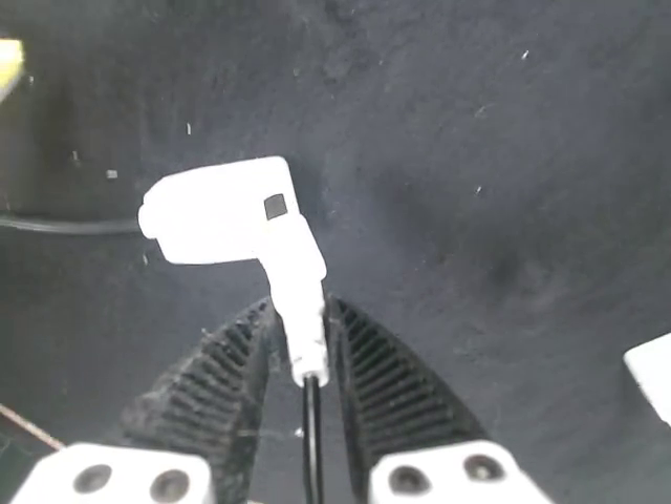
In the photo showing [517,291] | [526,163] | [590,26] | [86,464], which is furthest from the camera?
[517,291]

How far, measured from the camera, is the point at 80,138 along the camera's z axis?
167 millimetres

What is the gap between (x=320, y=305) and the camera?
0.126 m

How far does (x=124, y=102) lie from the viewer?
0.525 ft

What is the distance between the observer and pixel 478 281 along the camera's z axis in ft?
0.620

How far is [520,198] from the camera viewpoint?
171mm

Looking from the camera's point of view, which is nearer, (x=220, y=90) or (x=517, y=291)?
(x=220, y=90)

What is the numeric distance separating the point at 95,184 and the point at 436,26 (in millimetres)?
130

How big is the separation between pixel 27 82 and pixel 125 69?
0.112 ft

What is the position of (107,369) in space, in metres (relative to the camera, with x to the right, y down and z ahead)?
(-0.103, 0.058, 0.222)

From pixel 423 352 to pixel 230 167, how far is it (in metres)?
0.115

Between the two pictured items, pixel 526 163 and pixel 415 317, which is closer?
pixel 526 163

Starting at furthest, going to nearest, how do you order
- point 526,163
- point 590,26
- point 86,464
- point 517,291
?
point 517,291, point 526,163, point 590,26, point 86,464

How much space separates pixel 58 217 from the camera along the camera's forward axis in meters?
0.184

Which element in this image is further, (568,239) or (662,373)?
(662,373)

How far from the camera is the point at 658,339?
0.199m

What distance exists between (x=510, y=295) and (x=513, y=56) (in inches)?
3.59

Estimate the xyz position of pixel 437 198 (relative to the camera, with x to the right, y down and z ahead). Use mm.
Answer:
(39, -16, 173)

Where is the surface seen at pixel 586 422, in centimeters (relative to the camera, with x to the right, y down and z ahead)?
(12.0, 8.3, 22.4)

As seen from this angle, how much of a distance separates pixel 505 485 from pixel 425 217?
0.373ft

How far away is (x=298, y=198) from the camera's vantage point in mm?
175

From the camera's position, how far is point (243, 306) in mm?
200
